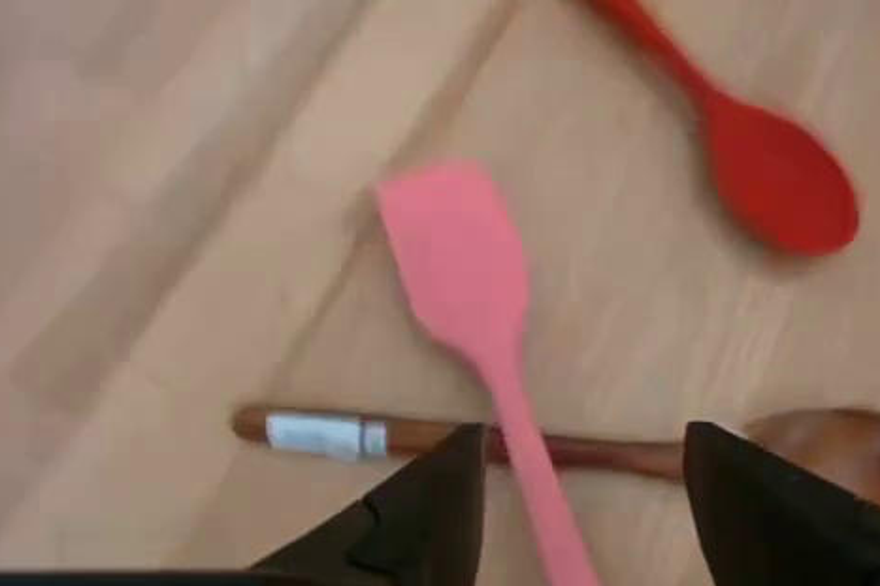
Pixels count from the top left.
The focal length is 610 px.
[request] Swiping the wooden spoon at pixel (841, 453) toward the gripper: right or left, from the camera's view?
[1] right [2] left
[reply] 2
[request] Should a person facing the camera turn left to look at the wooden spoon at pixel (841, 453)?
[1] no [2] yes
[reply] 2
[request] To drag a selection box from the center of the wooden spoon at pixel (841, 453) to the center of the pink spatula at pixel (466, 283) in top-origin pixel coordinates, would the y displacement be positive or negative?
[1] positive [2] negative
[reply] 2
